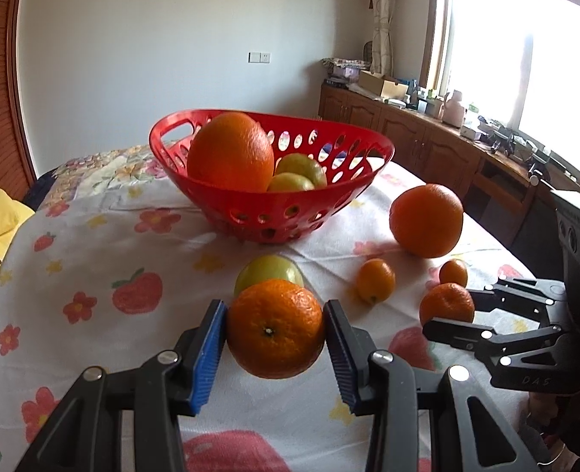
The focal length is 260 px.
Q: The red basket at column 237, row 208 — depth? I need it in m. Format: JSON
A: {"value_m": 0.189}
Q: So how far is the red basket at column 237, row 208 from point column 464, row 163? I need it in m. Format: JSON
A: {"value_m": 1.363}
Q: Where along the depth axis is the mandarin at column 276, row 330, counting from the camera? I need it in m. Format: JSON
A: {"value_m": 0.099}
Q: Tell me how far into the scene the wooden cabinet at column 430, row 143 sits, measured from the camera. I need it in m. Format: JSON
A: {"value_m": 1.281}
Q: Point column 190, row 83 vs point column 75, row 194: is the first one farther from the camera? Format: JSON
A: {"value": true}
Q: Between point column 421, row 36 and the wooden cabinet at column 430, row 143, how far is it? I need it in m. Format: JSON
A: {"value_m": 0.993}
Q: Guess how far point column 464, row 163 is from the lens. I need it in m. Format: JSON
A: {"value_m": 1.110}
Q: depth of point column 356, row 56
I need it in m. Format: JSON
A: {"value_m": 1.975}
